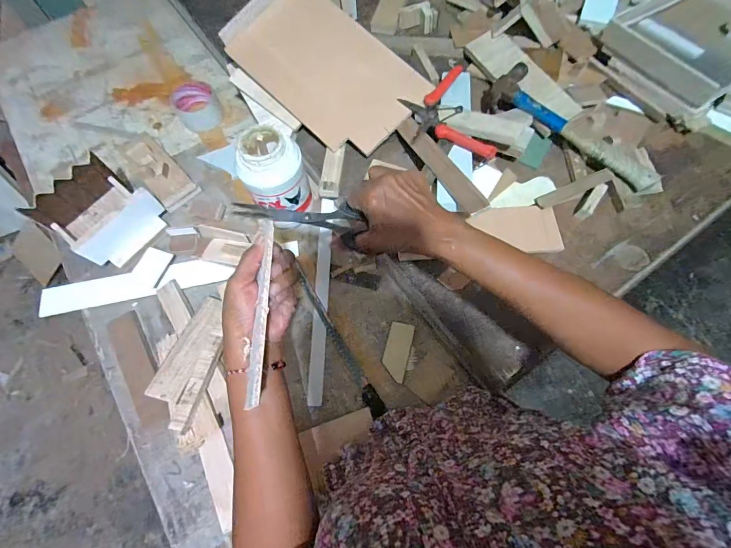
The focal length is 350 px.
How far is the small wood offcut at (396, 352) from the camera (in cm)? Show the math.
Edge pixels: (411, 325), (397, 382)
True size across the line of sight ≈ 8.5 cm
Size in the image = √((411 − 397)² + (382 − 325)²) = 59 px
Distance = focal length × true size / size in the image = 350 × 8.5 / 59 = 50.4 cm
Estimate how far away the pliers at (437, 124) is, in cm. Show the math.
Edge pixels: (454, 65), (491, 159)
True size across the line of sight ≈ 15.7 cm
Size in the image = √((491 − 454)² + (159 − 65)²) = 101 px
Distance = focal length × true size / size in the image = 350 × 15.7 / 101 = 54.4 cm
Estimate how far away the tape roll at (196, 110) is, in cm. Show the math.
Edge pixels: (185, 82), (210, 130)
True size across the line of sight ≈ 10.6 cm
Size in the image = √((210 − 185)² + (130 − 82)²) = 54 px
Distance = focal length × true size / size in the image = 350 × 10.6 / 54 = 68.7 cm
